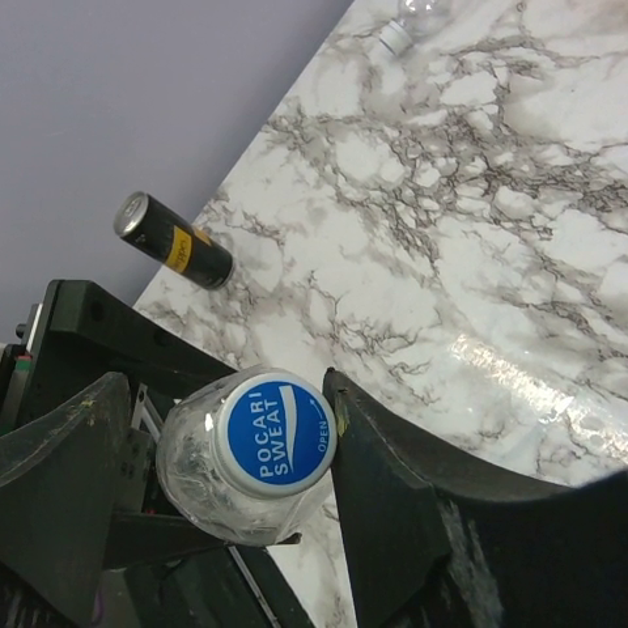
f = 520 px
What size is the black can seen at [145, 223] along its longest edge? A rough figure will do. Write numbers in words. one hundred fifty millimetres
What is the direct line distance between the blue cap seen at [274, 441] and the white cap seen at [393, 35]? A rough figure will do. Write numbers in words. five hundred sixty-six millimetres
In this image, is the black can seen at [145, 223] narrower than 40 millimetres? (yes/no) no
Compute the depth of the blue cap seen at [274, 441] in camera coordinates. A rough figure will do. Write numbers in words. one hundred twenty-two millimetres
